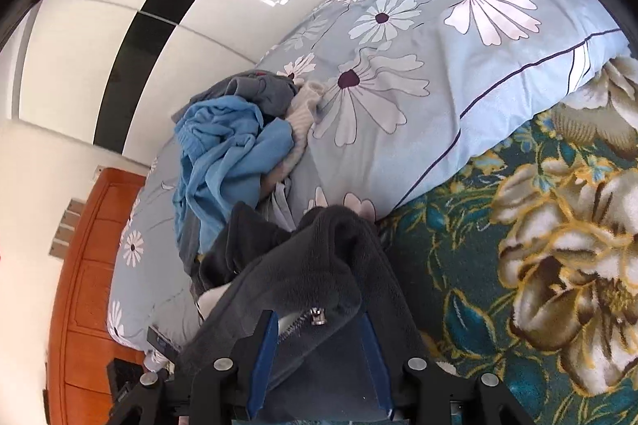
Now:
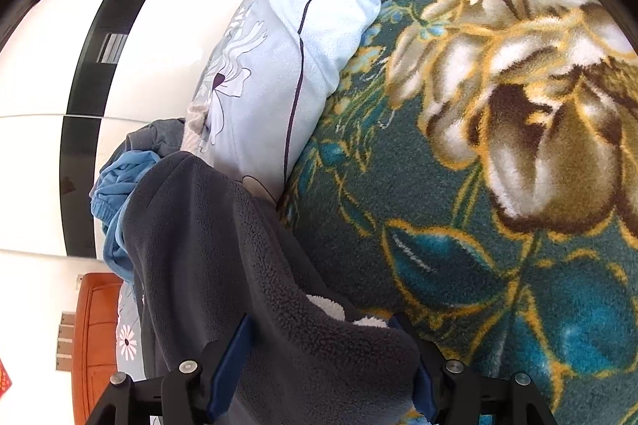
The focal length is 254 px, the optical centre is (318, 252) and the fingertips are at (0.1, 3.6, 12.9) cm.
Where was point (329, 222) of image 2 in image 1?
[416, 265]
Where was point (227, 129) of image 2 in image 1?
[360, 149]
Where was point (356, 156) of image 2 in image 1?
[453, 234]
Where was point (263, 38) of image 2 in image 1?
[424, 90]
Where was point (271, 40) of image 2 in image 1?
[433, 102]
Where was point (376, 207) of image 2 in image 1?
[451, 276]
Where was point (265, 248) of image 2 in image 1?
[397, 288]
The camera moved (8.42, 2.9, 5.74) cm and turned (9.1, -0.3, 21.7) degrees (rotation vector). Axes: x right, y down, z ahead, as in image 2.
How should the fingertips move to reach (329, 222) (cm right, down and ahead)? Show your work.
In image 1: (416, 265)
Lens distortion: small
Without the rotation = (416, 265) rotated by (-9.1, 0.3, -21.7) degrees = (424, 267)
Disparity in x = 424 - 329 = 95 px
Pixels from centre = 424 - 318 = 106 px
Depth = (focal length * move right - pixels from centre * move ahead) / disparity = (254 * 8.42 - 106 * 5.74) / 95 = (2138.68 - 608.44) / 95 = 1530.24 / 95 = 16.1 cm
Right of the camera = (x - centre x) * depth / focal length = (329 - 318) * 16.1 / 254 = 0.7 cm
Down from the camera = (y - centre y) * depth / focal length = (222 - 252) * 16.1 / 254 = -1.9 cm
From the fingertips = (right, down, depth) - fingertips = (0.7, -1.9, 16.1) - (0.1, 3.6, 12.9) = (0.6, -5.5, 3.2) cm
If I closed now, would that point be between the fingertips? no
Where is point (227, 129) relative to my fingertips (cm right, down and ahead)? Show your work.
In image 1: (360, 149)
Lens distortion: too large to triangulate
Depth ≈ 17.8 cm
Right of the camera ≈ -7.3 cm
Down from the camera ≈ -9.9 cm
From the fingertips = (right, down, depth) - fingertips = (-7.3, -9.9, 17.8) - (0.1, 3.6, 12.9) = (-7.4, -13.5, 4.9) cm
If I closed now, would that point be between the fingertips? no
